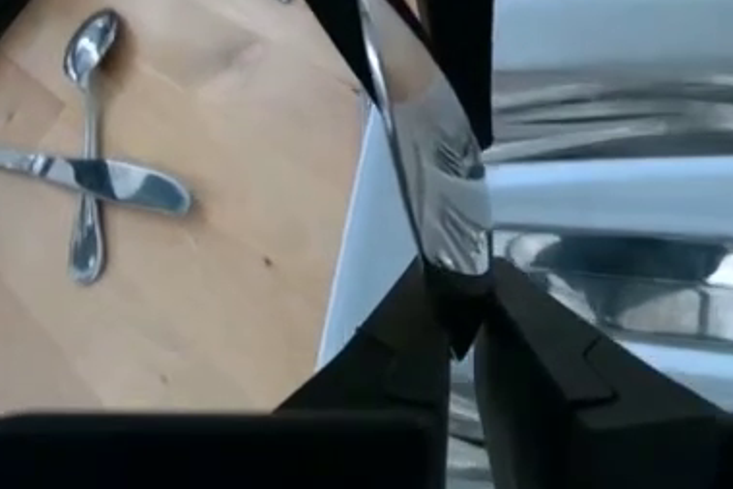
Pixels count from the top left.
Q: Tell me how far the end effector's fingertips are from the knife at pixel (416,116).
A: 36 millimeters
